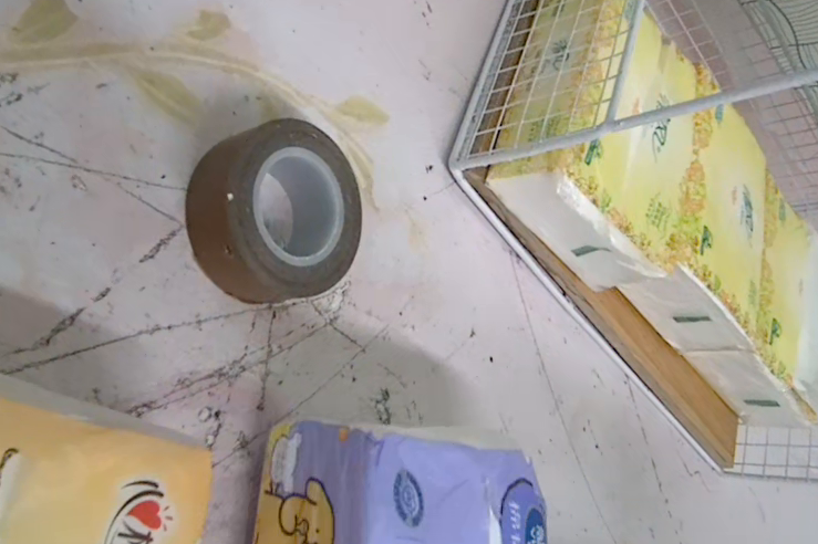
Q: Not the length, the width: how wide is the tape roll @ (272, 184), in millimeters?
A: Close to 59 millimeters.
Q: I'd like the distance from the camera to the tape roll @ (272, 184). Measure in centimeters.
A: I'd say 24.4 centimeters.
